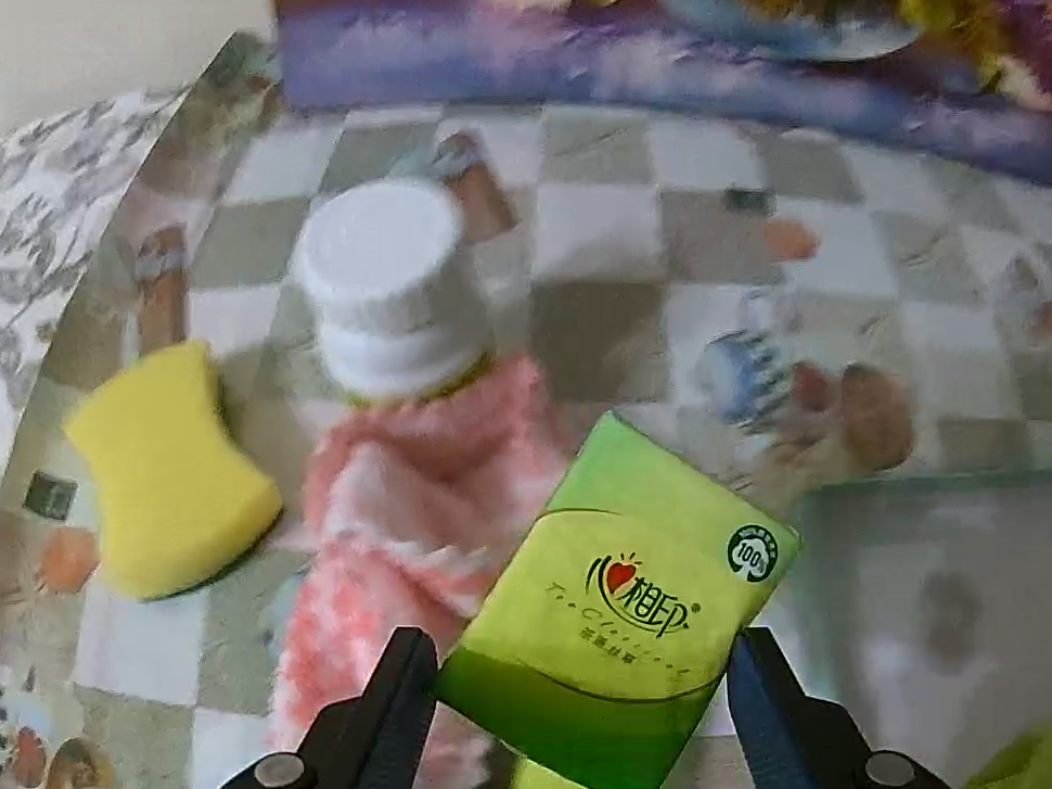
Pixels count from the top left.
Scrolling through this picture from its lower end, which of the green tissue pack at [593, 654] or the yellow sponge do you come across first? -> The green tissue pack
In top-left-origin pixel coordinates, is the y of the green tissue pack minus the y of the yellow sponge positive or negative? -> Positive
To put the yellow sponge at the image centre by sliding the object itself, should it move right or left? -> Right
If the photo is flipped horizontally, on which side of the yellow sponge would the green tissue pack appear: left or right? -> Left
